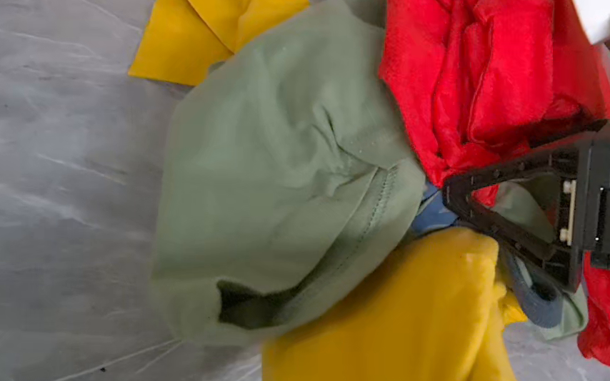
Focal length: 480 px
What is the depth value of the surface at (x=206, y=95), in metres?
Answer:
Maybe 0.277 m.
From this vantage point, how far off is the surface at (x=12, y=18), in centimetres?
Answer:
40.9 cm.
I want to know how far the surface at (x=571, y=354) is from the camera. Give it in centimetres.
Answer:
31.9 cm.
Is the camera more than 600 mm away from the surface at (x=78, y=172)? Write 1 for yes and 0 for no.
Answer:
0
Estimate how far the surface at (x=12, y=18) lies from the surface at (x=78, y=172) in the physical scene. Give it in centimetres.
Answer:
It comes to 13.2 cm.
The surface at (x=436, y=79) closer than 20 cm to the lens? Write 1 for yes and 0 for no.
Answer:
0
